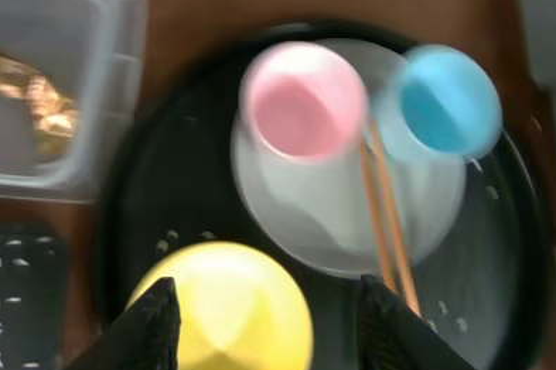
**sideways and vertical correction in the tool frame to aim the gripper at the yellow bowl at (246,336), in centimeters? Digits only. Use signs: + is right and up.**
(-1.7, -20.7)

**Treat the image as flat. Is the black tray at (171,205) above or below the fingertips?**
above

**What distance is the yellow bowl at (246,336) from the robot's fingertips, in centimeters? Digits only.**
26.6

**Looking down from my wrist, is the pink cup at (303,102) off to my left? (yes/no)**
no

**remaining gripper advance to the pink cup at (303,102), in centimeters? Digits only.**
22.2

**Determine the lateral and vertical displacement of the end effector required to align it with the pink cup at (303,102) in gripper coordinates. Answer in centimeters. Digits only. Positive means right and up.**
(2.2, -4.4)

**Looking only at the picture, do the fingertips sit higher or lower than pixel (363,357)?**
higher

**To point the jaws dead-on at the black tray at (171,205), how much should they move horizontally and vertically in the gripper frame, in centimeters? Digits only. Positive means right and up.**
(-7.5, -12.7)

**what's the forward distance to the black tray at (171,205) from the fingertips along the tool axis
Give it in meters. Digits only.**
0.220

